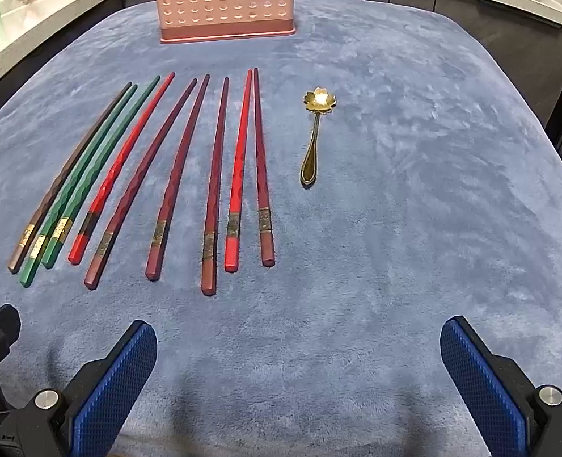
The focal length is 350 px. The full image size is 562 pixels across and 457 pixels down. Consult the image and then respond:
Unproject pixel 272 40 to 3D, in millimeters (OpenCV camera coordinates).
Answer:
(-14, -242, 408)

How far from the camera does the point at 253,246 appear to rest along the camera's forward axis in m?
0.210

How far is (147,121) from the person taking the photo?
293mm

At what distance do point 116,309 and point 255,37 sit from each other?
0.381 meters

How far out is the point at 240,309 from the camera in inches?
7.28

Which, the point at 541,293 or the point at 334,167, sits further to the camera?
the point at 334,167

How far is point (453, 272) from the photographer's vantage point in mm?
196

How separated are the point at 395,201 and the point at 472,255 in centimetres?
6.5

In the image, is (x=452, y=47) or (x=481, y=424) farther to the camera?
(x=452, y=47)

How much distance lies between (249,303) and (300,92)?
8.50 inches

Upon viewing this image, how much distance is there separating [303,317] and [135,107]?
0.831 ft

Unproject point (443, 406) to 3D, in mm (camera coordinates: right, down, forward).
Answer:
(81, 90, 148)

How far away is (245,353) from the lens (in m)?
0.169

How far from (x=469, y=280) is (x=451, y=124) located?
0.167 m

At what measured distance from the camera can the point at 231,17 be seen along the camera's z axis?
1.288ft

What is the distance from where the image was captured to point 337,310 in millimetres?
184

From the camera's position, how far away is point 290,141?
271 mm

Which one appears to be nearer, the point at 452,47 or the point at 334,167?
the point at 334,167

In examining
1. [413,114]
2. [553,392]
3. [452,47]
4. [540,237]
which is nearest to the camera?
[553,392]

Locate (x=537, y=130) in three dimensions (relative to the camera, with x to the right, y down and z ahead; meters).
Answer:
(0.277, -0.107, 0.297)

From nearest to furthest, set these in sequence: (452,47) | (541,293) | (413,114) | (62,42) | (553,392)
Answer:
(553,392) → (541,293) → (413,114) → (452,47) → (62,42)

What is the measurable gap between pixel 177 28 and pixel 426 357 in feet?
1.521

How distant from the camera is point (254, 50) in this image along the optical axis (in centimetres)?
38.2
